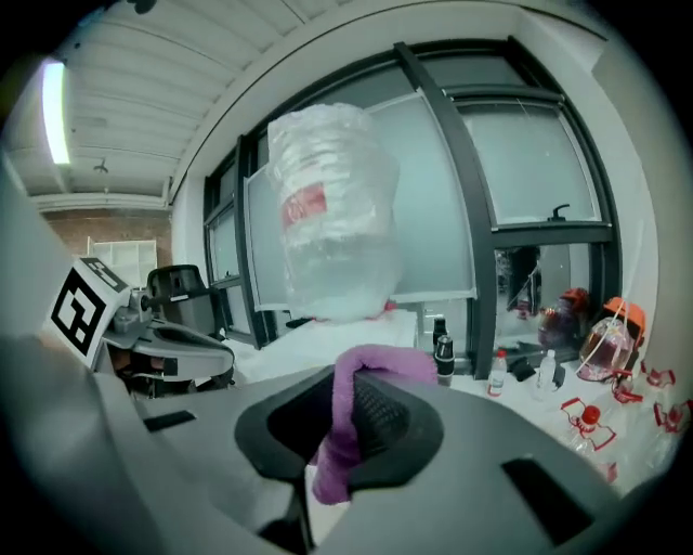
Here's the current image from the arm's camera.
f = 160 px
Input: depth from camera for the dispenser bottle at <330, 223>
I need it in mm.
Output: 252 mm
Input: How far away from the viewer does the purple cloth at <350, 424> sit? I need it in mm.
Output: 90 mm
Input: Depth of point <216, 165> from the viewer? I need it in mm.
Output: 1458 mm
